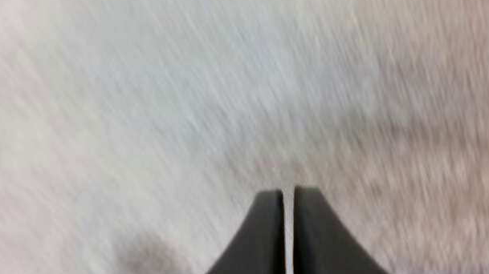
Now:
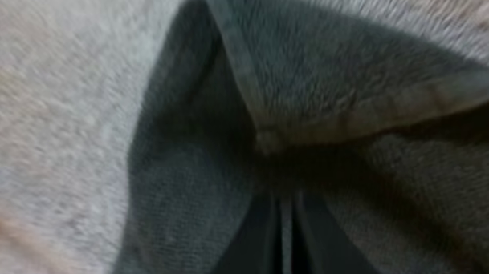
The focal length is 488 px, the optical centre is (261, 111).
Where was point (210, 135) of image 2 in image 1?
out of view
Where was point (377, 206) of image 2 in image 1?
out of view
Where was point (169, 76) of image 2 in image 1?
out of view
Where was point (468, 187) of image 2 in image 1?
out of view
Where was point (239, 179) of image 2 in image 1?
out of view
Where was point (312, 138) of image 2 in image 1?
out of view
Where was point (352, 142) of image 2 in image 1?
out of view
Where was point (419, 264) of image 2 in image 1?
out of view
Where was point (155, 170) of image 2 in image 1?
out of view
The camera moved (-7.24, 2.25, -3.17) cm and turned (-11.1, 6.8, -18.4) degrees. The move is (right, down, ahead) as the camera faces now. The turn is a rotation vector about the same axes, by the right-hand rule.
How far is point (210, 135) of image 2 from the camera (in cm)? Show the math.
Match in image 1: out of view, so can't triangulate
Depth ≈ 16.1 cm
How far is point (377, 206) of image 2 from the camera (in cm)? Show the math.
Match in image 1: out of view, so can't triangulate
Depth ≈ 14.8 cm
